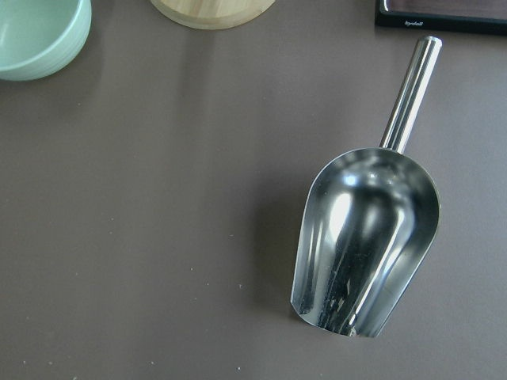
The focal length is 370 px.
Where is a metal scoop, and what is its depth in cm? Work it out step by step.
Pixel: (368, 229)
Edge pixels: (320, 172), (437, 195)
Apparent size = sqrt((437 - 320)**2 + (195 - 172)**2) = 119 px
Real size ~ 8.6 cm
Distance from the camera = focal length * real size / apparent size = 370 * 8.6 / 119 = 26.7 cm
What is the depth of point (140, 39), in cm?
35.4
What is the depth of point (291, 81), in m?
0.34
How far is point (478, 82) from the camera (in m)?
0.33
